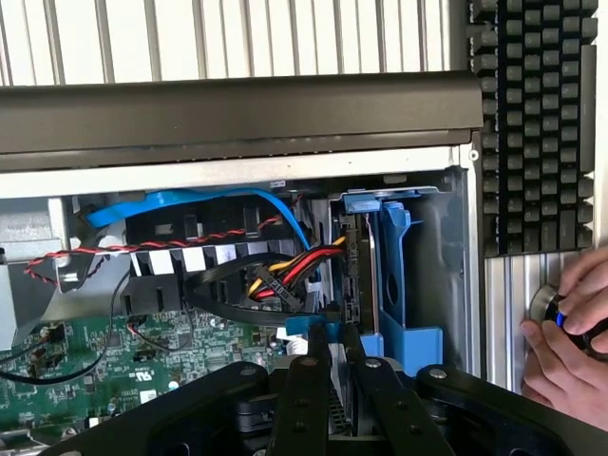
### How far away from the viewer does point 524,201 sit? No need to be exact.
34 cm

### Let me know the depth of point 317,150. No need to be exact.
17 cm

### Tell me: point 502,303 or point 373,304, which is nearer the camera?
Point 373,304

### How far away from the viewer does point 468,411 sit? No need to be exact.
9 cm

### From this vantage point, how far off is point 574,91? No need to be exact.
34 cm

